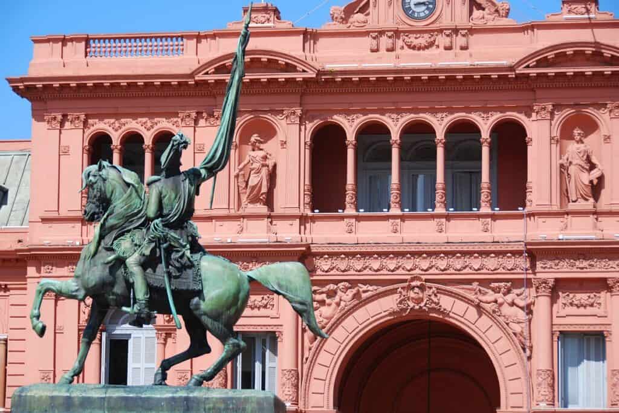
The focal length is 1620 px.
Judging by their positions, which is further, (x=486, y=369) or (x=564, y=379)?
(x=486, y=369)

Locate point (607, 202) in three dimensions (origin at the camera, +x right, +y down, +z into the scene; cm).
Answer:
(933, -11, 5053)

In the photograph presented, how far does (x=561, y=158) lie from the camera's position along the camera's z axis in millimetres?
50906

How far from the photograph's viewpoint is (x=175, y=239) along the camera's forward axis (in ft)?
81.3

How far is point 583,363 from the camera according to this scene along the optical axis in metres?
49.9

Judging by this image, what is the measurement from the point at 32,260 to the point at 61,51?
23.2 feet

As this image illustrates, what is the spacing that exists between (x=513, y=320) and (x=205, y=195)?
10.8 m

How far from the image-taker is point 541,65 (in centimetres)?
5100

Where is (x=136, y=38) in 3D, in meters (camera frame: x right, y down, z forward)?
(-5.75, -5.59, 53.78)

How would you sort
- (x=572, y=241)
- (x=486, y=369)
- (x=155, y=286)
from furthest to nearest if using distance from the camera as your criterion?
(x=486, y=369), (x=572, y=241), (x=155, y=286)

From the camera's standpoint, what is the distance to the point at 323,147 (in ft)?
179

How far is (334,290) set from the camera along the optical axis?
2009 inches

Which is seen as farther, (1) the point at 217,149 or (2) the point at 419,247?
(2) the point at 419,247

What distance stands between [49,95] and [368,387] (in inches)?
626

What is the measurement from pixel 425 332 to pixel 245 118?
11.4m

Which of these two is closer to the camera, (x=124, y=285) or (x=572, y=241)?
(x=124, y=285)

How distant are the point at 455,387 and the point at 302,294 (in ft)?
117

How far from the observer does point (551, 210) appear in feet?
166

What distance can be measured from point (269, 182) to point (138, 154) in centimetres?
549

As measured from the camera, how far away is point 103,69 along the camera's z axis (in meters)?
53.4

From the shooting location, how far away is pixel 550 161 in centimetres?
5088

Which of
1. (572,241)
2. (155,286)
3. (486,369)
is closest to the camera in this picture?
(155,286)

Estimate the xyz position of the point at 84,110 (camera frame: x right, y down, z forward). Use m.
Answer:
(-7.42, -3.18, 53.38)
